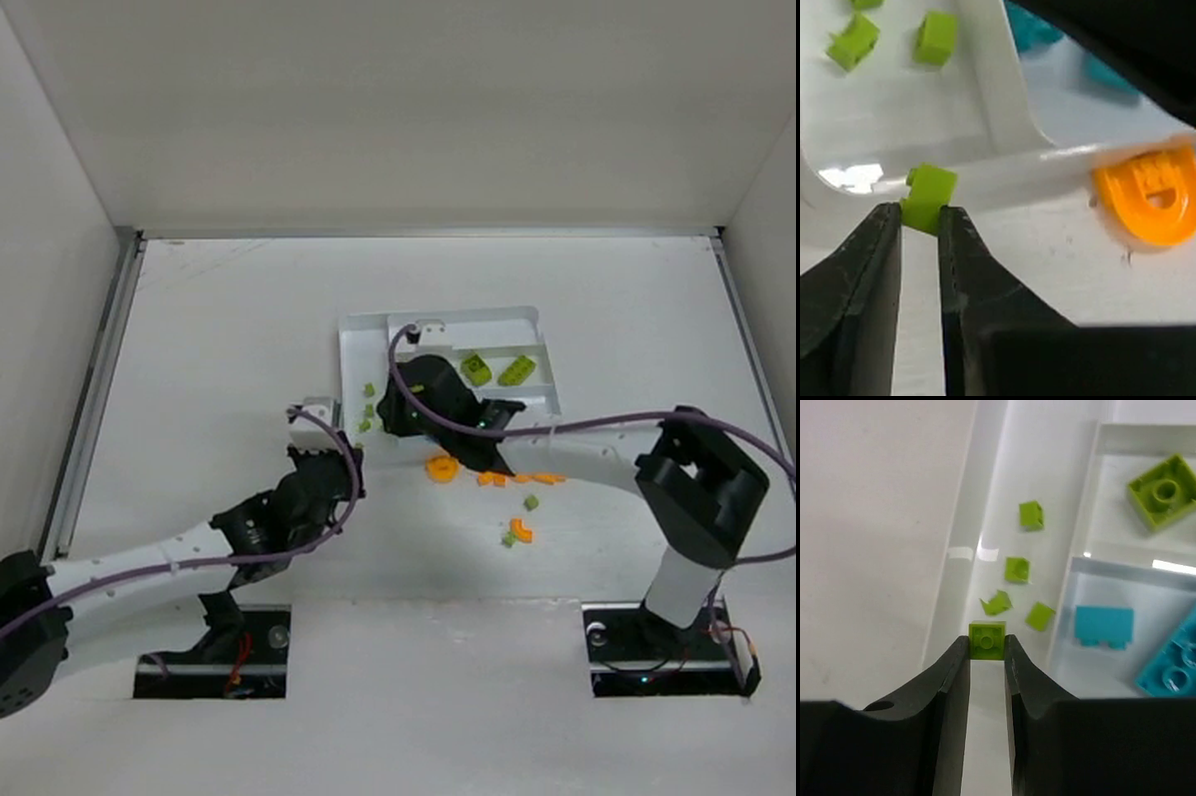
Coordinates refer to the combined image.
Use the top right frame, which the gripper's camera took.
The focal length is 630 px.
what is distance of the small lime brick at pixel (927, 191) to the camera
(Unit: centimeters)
15.1 cm

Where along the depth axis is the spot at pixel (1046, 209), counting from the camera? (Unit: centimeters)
26.3 cm

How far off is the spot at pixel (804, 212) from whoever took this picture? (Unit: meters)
0.229 m

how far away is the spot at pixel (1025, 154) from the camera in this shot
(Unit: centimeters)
21.6 cm

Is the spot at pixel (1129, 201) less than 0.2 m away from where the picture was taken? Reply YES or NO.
NO

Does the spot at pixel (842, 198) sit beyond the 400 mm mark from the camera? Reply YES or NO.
NO

